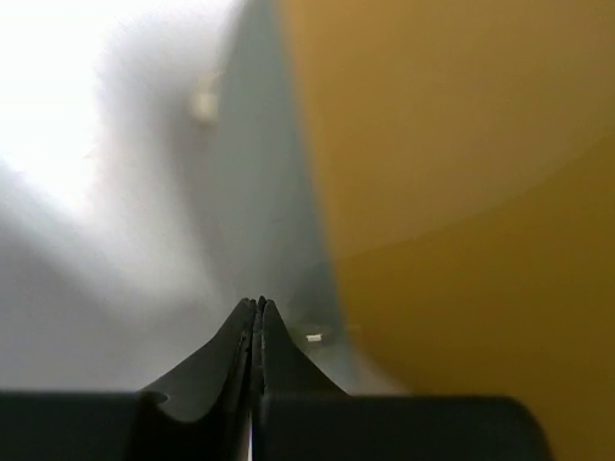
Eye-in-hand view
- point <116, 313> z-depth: 18.2 centimeters
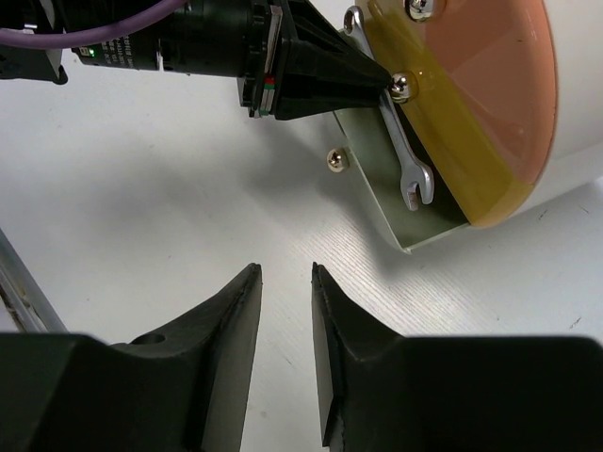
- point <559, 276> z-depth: 34.1 centimeters
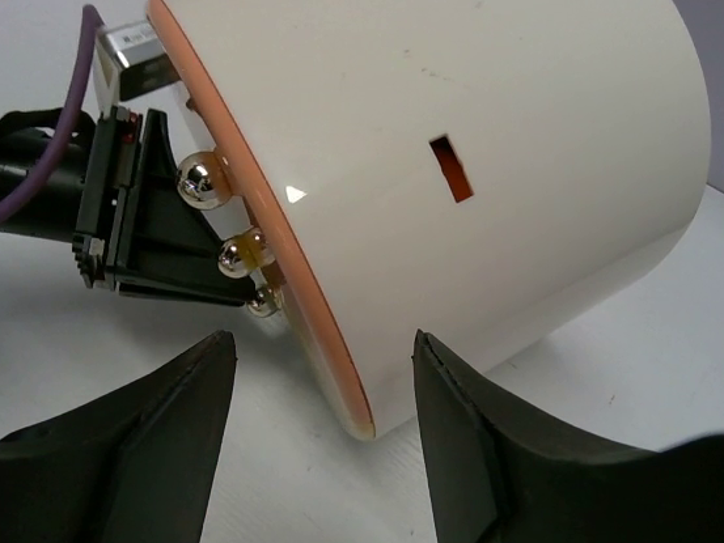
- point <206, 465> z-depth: 11.9 centimeters
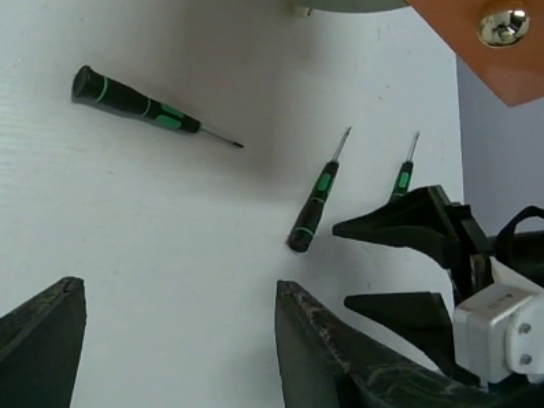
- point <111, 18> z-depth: 34.2 centimeters
